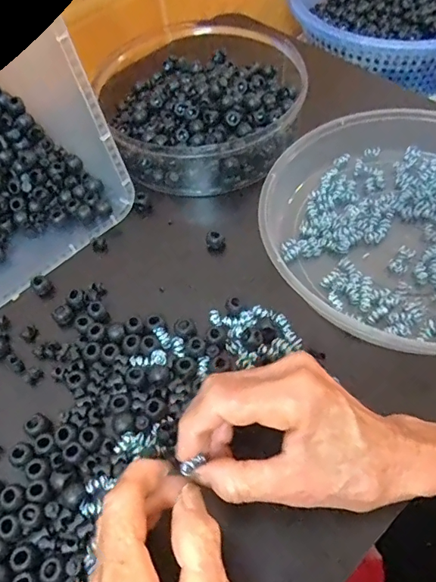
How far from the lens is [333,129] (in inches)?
16.50

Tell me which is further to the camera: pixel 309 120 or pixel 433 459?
pixel 309 120

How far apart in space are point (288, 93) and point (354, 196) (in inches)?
5.35

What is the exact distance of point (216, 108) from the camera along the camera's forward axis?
41.7cm

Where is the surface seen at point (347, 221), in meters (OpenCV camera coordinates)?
(0.107, -0.057, 0.382)

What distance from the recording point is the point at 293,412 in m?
0.229

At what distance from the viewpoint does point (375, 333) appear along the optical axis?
0.985ft

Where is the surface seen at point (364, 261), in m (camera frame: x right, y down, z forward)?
(0.115, -0.023, 0.365)

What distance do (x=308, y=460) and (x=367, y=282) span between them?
0.163 metres

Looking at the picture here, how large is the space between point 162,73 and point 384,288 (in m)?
0.340

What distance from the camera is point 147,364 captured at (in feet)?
1.065

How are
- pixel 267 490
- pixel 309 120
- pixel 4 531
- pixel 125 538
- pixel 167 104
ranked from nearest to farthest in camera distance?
1. pixel 125 538
2. pixel 267 490
3. pixel 4 531
4. pixel 167 104
5. pixel 309 120

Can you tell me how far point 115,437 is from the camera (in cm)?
29.9

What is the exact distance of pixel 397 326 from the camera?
1.072 ft

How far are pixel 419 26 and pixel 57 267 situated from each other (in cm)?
53.6

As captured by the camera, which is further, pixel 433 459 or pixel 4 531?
pixel 4 531

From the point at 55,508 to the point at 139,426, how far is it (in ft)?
0.220

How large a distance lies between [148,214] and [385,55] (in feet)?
1.193

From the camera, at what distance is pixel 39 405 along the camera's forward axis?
16.51 inches

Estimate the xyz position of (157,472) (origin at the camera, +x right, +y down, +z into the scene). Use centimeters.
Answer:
(-3.2, 9.5, 24.3)

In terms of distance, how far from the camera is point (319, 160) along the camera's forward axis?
0.423m

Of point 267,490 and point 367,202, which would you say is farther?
point 367,202

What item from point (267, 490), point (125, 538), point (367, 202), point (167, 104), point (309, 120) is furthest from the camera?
point (309, 120)
